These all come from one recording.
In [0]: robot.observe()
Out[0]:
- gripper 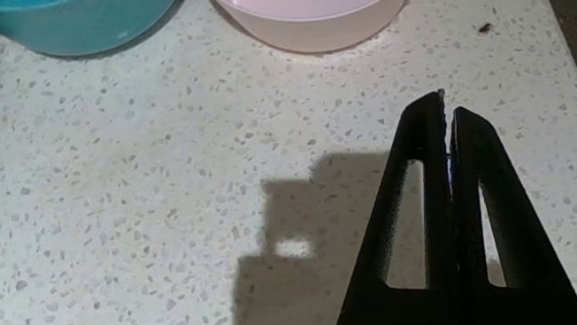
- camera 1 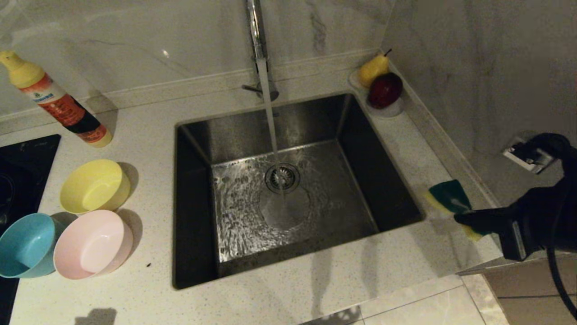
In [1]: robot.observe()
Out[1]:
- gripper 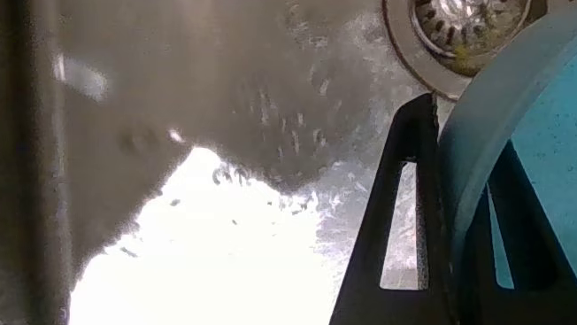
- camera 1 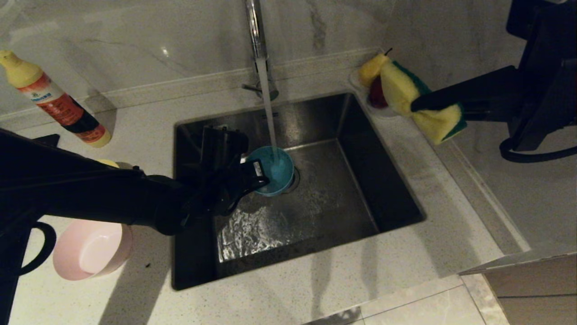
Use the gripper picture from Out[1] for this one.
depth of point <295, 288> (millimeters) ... 295
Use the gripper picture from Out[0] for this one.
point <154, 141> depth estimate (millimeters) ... 277
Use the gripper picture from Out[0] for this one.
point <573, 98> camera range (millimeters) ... 256
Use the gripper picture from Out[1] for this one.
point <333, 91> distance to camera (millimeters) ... 285
